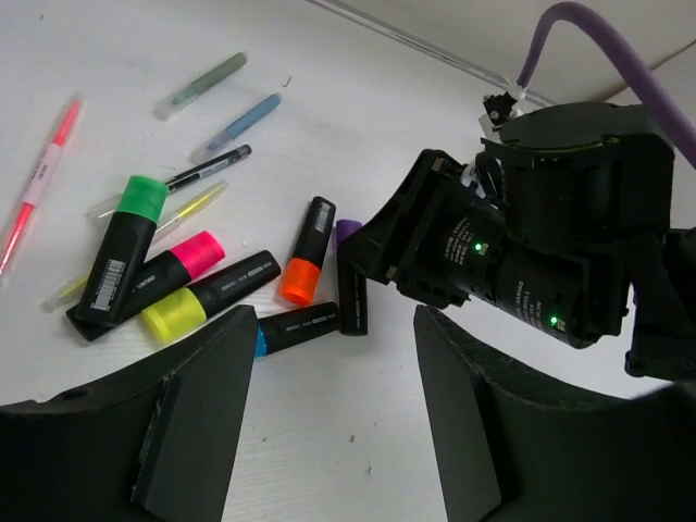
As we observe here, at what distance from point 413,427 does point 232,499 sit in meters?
0.159

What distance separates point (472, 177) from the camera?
280 mm

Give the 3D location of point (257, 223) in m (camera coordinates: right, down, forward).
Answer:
(-0.078, -0.036, 0.354)

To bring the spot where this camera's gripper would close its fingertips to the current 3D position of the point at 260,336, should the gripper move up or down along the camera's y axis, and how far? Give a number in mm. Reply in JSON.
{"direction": "down", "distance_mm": 33}

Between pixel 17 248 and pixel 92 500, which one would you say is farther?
pixel 17 248

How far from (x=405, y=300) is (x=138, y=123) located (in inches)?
10.74

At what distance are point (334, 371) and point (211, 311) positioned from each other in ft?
0.357

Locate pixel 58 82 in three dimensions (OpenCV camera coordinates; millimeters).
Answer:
(-215, -136, 308)

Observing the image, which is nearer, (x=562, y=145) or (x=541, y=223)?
(x=562, y=145)

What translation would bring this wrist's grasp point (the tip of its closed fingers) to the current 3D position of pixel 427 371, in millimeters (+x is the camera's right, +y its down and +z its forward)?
(28, 14, -26)

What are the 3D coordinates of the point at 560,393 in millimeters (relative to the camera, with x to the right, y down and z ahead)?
(35, 21, 70)

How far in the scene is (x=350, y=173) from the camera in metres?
0.435

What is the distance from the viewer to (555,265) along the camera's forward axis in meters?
0.217

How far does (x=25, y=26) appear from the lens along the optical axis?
0.312 meters

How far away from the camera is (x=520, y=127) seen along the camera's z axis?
0.655 feet

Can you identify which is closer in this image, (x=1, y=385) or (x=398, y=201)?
(x=1, y=385)

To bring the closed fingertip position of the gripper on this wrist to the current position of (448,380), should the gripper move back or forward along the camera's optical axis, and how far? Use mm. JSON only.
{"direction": "back", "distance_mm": 52}

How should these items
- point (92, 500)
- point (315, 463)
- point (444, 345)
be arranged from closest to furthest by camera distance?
point (92, 500) < point (444, 345) < point (315, 463)

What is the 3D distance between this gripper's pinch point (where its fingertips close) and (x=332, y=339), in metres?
0.205

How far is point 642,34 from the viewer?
2.243 feet

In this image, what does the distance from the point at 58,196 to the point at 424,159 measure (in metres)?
0.246

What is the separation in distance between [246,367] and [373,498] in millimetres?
236

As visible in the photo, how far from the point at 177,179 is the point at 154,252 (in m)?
0.061

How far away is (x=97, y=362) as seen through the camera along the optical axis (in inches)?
10.09

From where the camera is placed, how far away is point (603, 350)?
56.6 centimetres

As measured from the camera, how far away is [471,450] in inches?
3.19

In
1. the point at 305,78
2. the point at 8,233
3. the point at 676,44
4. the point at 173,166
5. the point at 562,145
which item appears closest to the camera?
the point at 562,145
